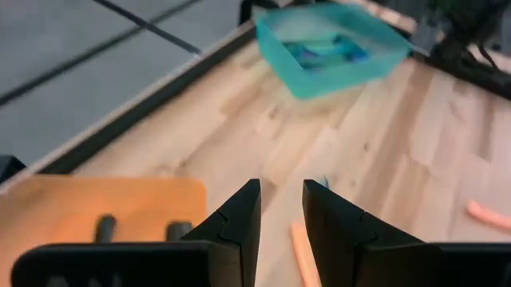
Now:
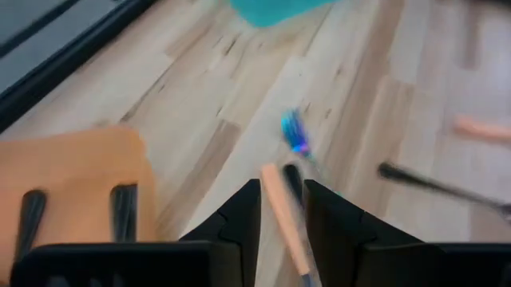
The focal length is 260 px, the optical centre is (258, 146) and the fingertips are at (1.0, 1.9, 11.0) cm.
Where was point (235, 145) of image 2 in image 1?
[272, 202]
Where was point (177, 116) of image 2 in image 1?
[226, 168]
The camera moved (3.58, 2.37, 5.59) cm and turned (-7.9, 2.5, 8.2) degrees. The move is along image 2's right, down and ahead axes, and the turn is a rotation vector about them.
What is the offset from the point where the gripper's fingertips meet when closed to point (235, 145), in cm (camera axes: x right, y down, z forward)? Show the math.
In image 1: (272, 202)
Lens distortion: small
Without the rotation = (272, 202) rotated by (7.9, -2.5, -8.2) degrees = (266, 164)
Parallax in x = 266 − 235 = 31 px
Pixels from centre = 266 − 258 = 8 px
Depth = (focal length × move right − pixels from centre × move ahead) ÷ parallax = (260 × 3.58 − 8 × 5.59) ÷ 31 = (930.8 − 44.72) ÷ 31 = 886.08 ÷ 31 = 28.6 cm
Right of the camera = (x − centre x) × depth ÷ focal length = (235 − 258) × 28.6 ÷ 260 = -2.5 cm
Down from the camera = (y − centre y) × depth ÷ focal length = (145 − 146) × 28.6 ÷ 260 = -0.1 cm
From the fingertips = (right, down, depth) − fingertips = (-2.5, -0.1, 28.6) − (1.0, 1.9, 11.0) = (-3.5, -2.0, 17.6) cm
If I closed now, would that point be between the fingertips? no
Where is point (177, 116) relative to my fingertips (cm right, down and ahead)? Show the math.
In image 1: (226, 168)
Lens distortion: small
Without the rotation = (226, 168) rotated by (7.9, -2.5, -8.2) degrees = (215, 137)
Parallax in x = 215 − 177 = 38 px
Pixels from centre = 215 − 258 = -43 px
Depth = (focal length × move right − pixels from centre × move ahead) ÷ parallax = (260 × 3.58 − (-43) × 5.59) ÷ 38 = (930.8 − (-240.37)) ÷ 38 = 1171.17 ÷ 38 = 30.8 cm
Right of the camera = (x − centre x) × depth ÷ focal length = (177 − 258) × 30.8 ÷ 260 = -9.6 cm
Down from the camera = (y − centre y) × depth ÷ focal length = (116 − 146) × 30.8 ÷ 260 = -3.6 cm
From the fingertips = (right, down, depth) − fingertips = (-9.6, -3.6, 30.8) − (1.0, 1.9, 11.0) = (-10.6, -5.5, 19.8) cm
If I closed now, would that point be between the fingertips? no
